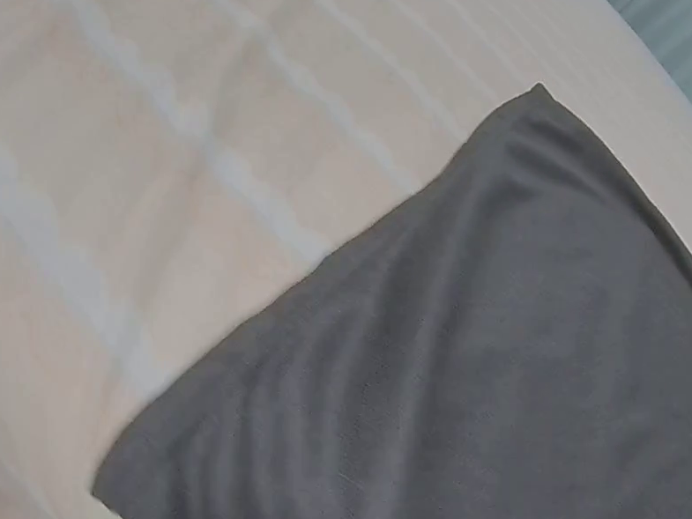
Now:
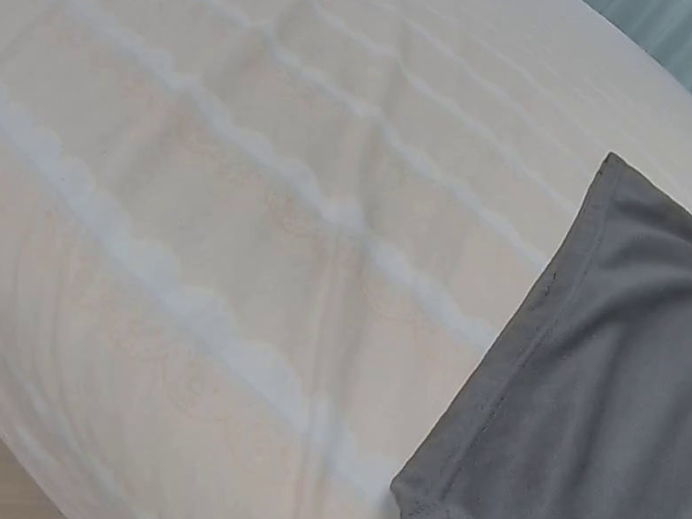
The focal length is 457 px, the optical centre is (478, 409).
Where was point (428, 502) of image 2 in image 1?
[213, 411]
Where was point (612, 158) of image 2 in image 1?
[536, 90]
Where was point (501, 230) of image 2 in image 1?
[372, 150]
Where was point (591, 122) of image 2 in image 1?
[518, 60]
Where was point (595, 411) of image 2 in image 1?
[434, 340]
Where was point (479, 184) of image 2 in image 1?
[361, 103]
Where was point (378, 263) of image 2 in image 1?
[217, 171]
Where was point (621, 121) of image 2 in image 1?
[560, 67]
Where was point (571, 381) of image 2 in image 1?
[411, 306]
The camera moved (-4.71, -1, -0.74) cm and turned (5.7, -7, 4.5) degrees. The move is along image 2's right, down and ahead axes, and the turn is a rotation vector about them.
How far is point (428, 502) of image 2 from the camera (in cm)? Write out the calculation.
Match in image 1: (213, 411)
Lens distortion: too large to triangulate
Estimated depth: about 14.0 cm
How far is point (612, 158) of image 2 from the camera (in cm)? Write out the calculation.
Match in image 1: (536, 90)
Lens distortion: too large to triangulate
Estimated depth: about 35.3 cm
